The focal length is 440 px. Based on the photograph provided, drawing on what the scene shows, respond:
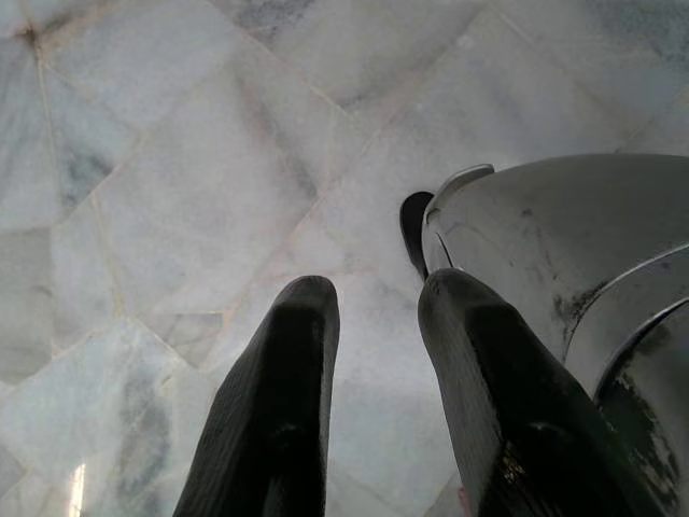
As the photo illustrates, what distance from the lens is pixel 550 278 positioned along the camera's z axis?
0.132 meters

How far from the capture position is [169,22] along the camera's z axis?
0.679 meters

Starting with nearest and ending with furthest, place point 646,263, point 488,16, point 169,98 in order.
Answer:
point 646,263, point 488,16, point 169,98

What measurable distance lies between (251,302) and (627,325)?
2.017ft

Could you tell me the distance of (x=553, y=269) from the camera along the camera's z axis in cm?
13.2

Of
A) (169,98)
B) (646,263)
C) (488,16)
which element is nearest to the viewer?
(646,263)

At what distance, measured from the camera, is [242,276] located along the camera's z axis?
683 millimetres

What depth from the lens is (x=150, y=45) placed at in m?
0.684

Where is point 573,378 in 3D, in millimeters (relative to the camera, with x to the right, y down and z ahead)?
(33, 18, 65)

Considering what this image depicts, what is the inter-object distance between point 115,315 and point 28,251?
0.602ft

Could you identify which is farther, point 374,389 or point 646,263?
point 374,389

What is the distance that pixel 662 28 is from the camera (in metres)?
0.603

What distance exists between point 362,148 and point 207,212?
0.847ft

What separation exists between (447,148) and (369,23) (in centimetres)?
21.4

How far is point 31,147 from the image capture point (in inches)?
28.26

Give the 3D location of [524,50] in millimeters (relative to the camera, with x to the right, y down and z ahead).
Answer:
(251, -292, 618)

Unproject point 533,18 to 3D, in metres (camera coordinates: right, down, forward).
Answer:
(0.262, -0.335, 0.616)

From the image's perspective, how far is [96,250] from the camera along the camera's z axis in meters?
0.713

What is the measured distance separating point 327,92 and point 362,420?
49.6 centimetres

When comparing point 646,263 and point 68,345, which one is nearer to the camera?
point 646,263

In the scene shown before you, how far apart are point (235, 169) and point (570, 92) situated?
0.496 metres

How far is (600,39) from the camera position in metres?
0.610
